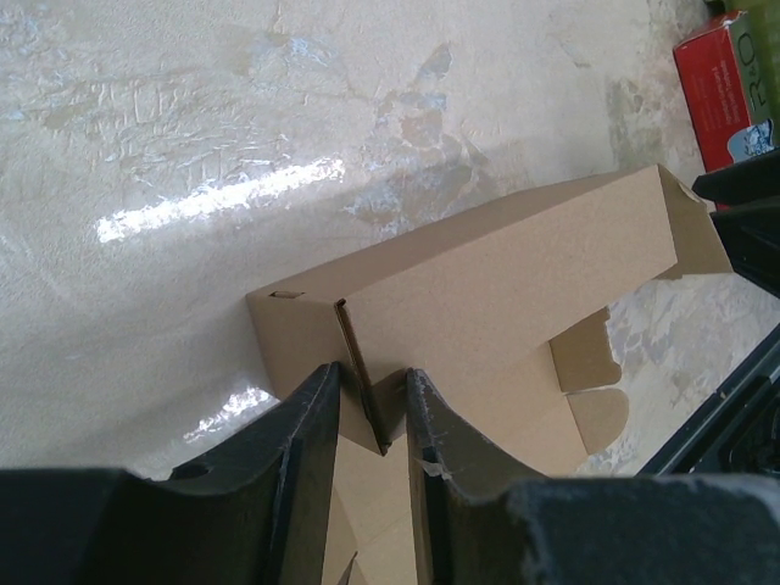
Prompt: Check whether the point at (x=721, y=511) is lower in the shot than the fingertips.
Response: Yes.

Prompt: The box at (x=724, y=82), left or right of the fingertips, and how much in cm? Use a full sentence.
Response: Relative to the jaws, the side-to-side position of the box at (x=724, y=82) is 27.6 cm to the right.

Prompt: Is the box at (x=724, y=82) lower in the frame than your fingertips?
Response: No.

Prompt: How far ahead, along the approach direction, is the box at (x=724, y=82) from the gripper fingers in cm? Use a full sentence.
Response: In the gripper's forward direction, the gap from the tips to the box at (x=724, y=82) measures 30.1 cm.

